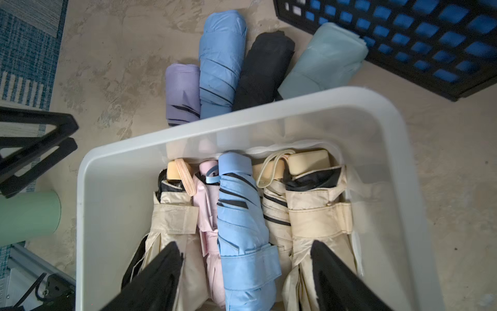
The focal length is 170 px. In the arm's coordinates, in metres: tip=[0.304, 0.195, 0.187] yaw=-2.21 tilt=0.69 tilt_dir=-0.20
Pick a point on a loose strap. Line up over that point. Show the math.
Loose strap: at (269, 168)
Where the gripper would land: (281, 213)
Error right in the image ≈ -0.015 m
Error up in the image ≈ 0.054 m
Image right, in the arm's axes = (cos(yaw), sin(yaw)) = (cos(-2.21), sin(-2.21)) = (-0.597, -0.803)
Image up, in the arm's axes = (-sin(yaw), cos(yaw)) = (0.803, -0.597)
Move = error right * image right + error up * image up = -0.015 * (-0.597, -0.803) + 0.054 * (0.803, -0.597) = (0.052, -0.020) m
New position = tip + move = (0.304, 0.195) + (0.052, -0.020) = (0.356, 0.175) m
Length of the move = sqrt(0.052^2 + (-0.020)^2) = 0.056 m
Lined up already (within 0.02 m)? 0.056 >= 0.02, so no
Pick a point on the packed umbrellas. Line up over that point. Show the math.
Packed umbrellas: at (241, 215)
Where the gripper would land: (281, 213)
Error right in the image ≈ -0.035 m
Error up in the image ≈ 0.004 m
Image right, in the arm's axes = (cos(yaw), sin(yaw)) = (cos(-2.21), sin(-2.21)) = (-0.597, -0.803)
Image up, in the arm's axes = (-sin(yaw), cos(yaw)) = (0.803, -0.597)
Move = error right * image right + error up * image up = -0.035 * (-0.597, -0.803) + 0.004 * (0.803, -0.597) = (0.024, 0.026) m
New position = tip + move = (0.304, 0.195) + (0.024, 0.026) = (0.328, 0.221) m
Length of the move = sqrt(0.024^2 + 0.026^2) = 0.035 m
Lined up already (within 0.02 m)? 0.035 >= 0.02, so no
